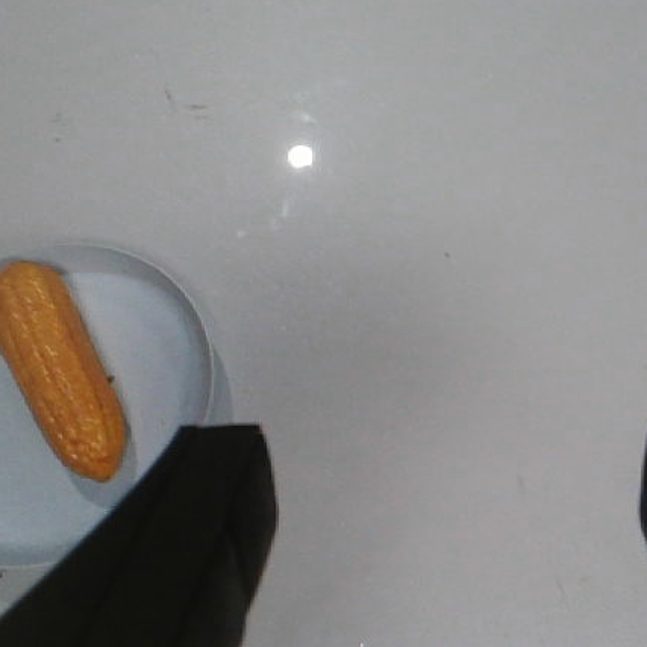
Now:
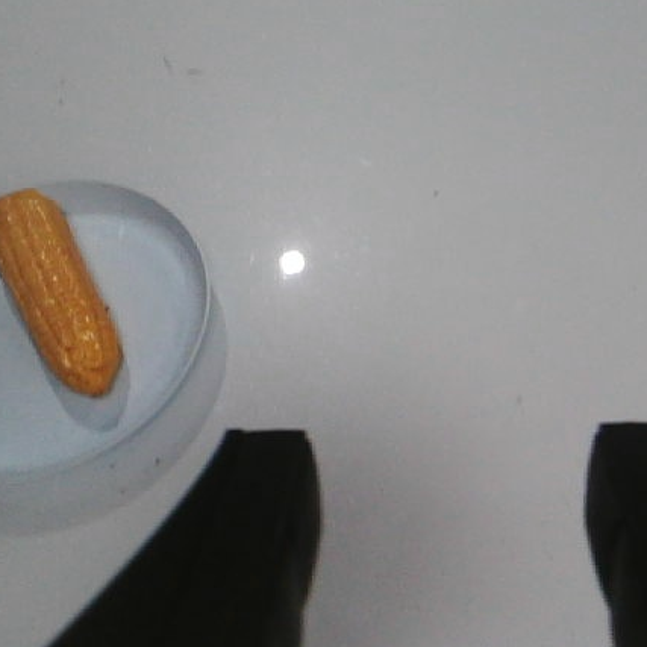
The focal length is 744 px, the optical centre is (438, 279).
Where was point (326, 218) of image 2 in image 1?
[330, 283]
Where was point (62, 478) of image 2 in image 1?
hidden
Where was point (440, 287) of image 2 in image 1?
[442, 364]
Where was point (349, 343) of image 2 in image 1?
[349, 423]
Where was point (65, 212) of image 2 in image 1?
[66, 273]
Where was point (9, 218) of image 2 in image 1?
[9, 302]
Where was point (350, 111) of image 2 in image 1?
[357, 157]
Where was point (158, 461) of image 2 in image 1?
hidden
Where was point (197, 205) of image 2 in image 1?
[200, 264]
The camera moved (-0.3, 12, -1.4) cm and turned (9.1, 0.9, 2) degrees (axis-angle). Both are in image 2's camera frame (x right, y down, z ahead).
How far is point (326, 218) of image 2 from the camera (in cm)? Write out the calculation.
Same point in image 1: (330, 283)
Lens distortion: small
Without the rotation = (330, 283) rotated by (-9.1, -0.9, -2) degrees = (319, 406)
Shift in y = 406 - 218 = 188 px
Pixels from centre = 406 - 279 = 127 px
Depth = (focal length * move down - pixels from centre * move ahead) / shift = (744 * 12 - 127 * (-1.4)) / 188 = (8928 - (-177.8)) / 188 = 9105.8 / 188 = 48.4 cm
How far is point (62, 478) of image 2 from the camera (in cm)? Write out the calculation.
Same point in image 1: hidden, so can't triangulate
Depth: about 39.6 cm
